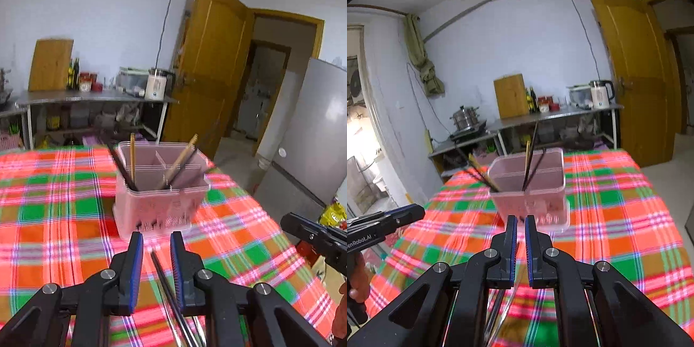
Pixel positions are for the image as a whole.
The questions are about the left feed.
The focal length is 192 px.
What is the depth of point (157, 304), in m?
0.24
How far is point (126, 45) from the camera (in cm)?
132.0
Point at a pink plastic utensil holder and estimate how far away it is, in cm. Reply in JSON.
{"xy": [160, 200], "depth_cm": 29.3}
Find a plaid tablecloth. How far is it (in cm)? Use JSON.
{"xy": [36, 219], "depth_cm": 30.4}
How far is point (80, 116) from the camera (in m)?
1.42
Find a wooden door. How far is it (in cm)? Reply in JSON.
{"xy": [207, 72], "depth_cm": 149.2}
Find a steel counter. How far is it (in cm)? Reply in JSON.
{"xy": [95, 97], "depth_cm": 113.0}
